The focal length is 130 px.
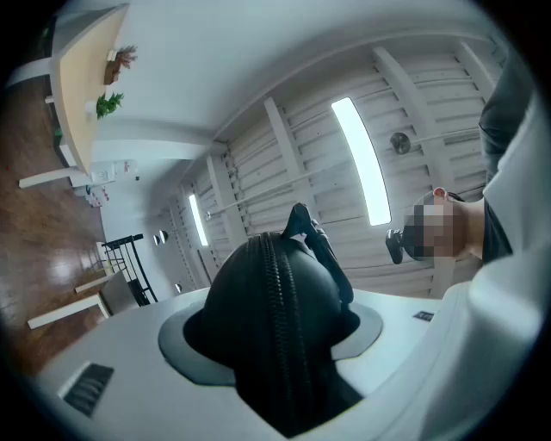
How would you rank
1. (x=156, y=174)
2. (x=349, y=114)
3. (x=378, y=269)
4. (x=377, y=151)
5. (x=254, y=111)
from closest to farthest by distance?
(x=349, y=114) < (x=377, y=151) < (x=378, y=269) < (x=254, y=111) < (x=156, y=174)

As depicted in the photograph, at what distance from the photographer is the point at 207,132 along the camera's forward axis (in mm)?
2047

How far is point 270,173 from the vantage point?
7.089ft

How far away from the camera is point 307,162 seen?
1.77 metres

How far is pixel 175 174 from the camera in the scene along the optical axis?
3003mm

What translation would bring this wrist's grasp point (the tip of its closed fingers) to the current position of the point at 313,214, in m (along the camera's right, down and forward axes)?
(0.558, -0.087, 1.579)

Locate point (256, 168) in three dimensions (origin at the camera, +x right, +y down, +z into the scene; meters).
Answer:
(-0.272, -0.908, 2.294)

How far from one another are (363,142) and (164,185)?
479.0cm

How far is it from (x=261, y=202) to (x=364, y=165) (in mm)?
1782

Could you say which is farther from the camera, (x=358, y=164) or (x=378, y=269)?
(x=378, y=269)

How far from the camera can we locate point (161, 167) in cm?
243.6

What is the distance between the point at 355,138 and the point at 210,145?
2.44 metres

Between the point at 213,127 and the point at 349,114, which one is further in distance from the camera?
the point at 213,127

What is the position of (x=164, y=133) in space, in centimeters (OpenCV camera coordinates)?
(-170.4, -132.5, 147.1)

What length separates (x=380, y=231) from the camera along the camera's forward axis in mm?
1402

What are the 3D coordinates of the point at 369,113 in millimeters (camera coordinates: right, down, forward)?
(1248, -1329, 1135)

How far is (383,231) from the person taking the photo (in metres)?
1.38

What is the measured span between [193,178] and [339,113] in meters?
4.06

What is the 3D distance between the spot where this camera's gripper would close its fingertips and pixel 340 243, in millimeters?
1946

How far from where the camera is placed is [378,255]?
4.805ft

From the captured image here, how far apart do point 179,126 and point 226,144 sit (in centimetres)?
108.1

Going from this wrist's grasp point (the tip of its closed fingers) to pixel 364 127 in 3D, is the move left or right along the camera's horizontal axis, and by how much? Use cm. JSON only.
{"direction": "right", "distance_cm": 79.5}

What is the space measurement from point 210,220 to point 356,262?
3603mm

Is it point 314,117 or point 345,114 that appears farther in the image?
point 314,117

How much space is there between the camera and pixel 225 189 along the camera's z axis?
8.538ft

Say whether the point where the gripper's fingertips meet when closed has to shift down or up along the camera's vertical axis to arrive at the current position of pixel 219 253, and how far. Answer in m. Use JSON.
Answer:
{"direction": "down", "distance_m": 1.025}

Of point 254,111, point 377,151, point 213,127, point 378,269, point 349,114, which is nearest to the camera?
point 349,114
